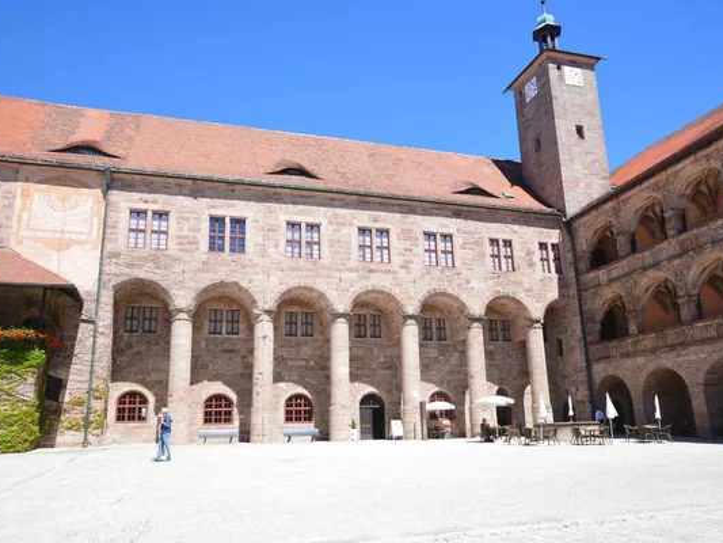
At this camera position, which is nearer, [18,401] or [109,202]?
[18,401]

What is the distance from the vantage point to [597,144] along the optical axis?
32.0 metres

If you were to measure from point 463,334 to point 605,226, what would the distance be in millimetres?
8136

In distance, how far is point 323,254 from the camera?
85.0ft

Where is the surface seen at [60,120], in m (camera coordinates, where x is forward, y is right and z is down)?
(27.12, -13.12, -6.59)

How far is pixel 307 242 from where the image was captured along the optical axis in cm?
2593

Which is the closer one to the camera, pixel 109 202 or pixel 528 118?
pixel 109 202

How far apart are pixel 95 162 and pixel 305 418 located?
13.3 meters

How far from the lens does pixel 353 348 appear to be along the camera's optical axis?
27.5m

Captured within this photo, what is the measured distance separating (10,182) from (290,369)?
12.9 meters

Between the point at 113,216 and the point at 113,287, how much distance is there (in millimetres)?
2766

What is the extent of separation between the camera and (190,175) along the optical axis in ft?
80.5

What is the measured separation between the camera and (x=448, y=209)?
28385mm

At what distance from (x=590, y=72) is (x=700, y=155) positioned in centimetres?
1250

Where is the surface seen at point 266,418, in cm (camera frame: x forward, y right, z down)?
(2354, -360, 558)

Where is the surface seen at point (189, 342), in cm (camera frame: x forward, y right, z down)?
(2361, -654, 271)

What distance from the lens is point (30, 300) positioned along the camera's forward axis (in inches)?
861

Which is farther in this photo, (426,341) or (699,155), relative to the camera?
(426,341)

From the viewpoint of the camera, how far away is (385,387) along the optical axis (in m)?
27.5

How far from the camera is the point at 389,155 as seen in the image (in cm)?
3193

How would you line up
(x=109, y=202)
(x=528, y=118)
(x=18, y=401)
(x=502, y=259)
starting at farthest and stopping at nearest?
1. (x=528, y=118)
2. (x=502, y=259)
3. (x=109, y=202)
4. (x=18, y=401)

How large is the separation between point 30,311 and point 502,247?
64.5 ft

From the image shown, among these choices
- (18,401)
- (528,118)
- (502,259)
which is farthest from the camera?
(528,118)
